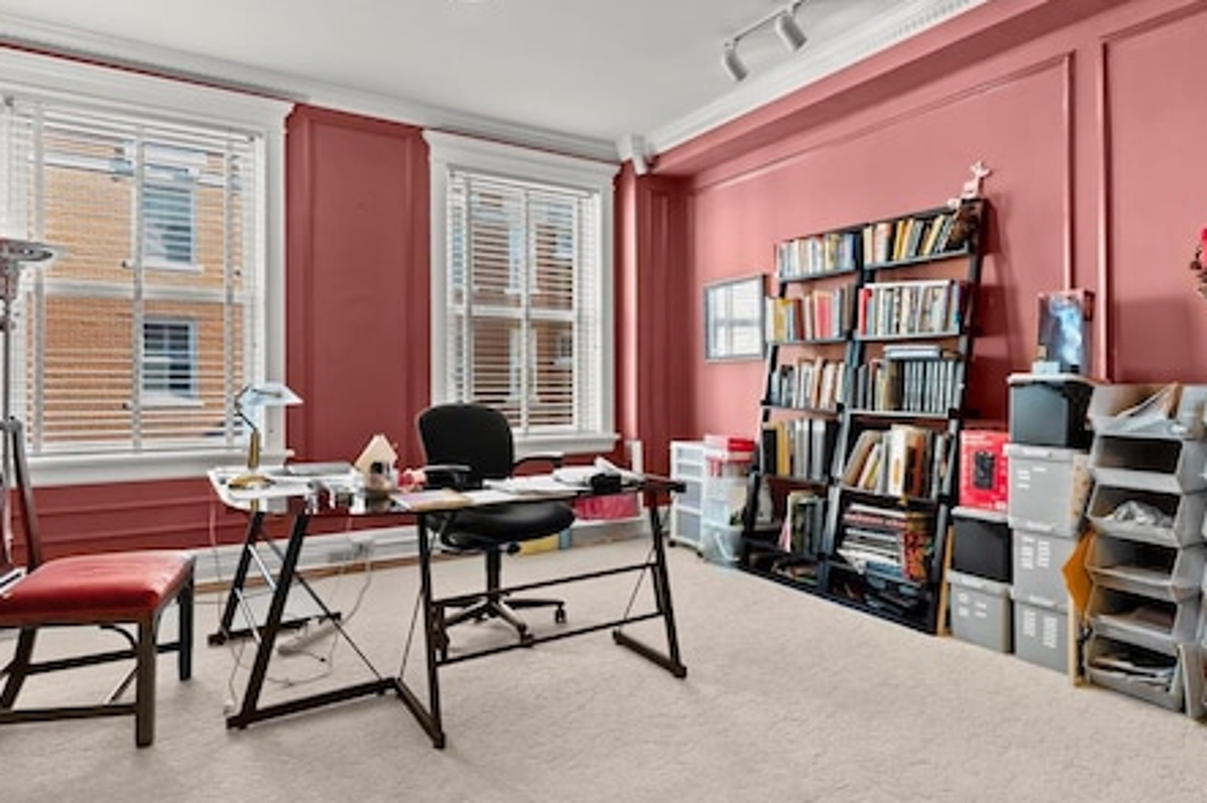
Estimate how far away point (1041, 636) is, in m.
3.12
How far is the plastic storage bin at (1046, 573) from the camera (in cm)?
312.1
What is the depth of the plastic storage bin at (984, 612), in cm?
338.1
